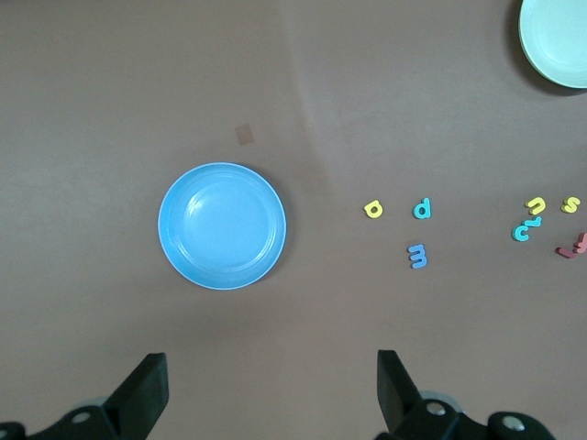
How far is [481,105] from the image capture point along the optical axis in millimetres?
546

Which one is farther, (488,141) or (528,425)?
(488,141)

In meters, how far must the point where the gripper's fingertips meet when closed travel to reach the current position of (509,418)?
0.097

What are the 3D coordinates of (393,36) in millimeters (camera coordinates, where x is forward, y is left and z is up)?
(538, -147, 286)

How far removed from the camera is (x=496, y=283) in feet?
1.884

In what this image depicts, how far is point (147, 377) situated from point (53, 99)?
1.949 feet

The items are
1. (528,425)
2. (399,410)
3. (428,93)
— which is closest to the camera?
(528,425)

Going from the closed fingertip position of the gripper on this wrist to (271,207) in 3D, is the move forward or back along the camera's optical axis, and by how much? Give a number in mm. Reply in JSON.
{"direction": "forward", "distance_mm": 393}

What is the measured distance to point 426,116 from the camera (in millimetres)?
549

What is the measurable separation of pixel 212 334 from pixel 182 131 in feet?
1.094

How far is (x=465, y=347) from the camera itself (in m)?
0.587

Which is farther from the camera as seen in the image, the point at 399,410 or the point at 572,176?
the point at 572,176

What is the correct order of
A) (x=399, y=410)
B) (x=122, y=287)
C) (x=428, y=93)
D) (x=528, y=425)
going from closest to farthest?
(x=528, y=425)
(x=399, y=410)
(x=428, y=93)
(x=122, y=287)

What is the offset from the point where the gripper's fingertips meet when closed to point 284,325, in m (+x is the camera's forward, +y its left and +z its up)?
(0.424, 0.009, -0.106)

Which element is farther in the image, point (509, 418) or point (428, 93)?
point (428, 93)

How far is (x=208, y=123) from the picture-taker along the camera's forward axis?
0.556 meters

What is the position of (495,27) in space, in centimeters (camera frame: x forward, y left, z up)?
(53.4, -30.2, 29.9)

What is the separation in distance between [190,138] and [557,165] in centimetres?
57.8

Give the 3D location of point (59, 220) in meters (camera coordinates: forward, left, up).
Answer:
(0.575, 0.387, 0.006)

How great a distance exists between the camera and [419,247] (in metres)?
0.567

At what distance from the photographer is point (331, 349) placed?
0.591 meters

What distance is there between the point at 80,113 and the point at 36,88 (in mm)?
77

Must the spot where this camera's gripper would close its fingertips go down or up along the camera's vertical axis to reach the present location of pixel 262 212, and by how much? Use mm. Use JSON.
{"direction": "up", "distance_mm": 81}

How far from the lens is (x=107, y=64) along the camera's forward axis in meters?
0.548

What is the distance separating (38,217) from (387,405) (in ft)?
2.102

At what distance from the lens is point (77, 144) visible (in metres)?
0.562

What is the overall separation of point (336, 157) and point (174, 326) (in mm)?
385
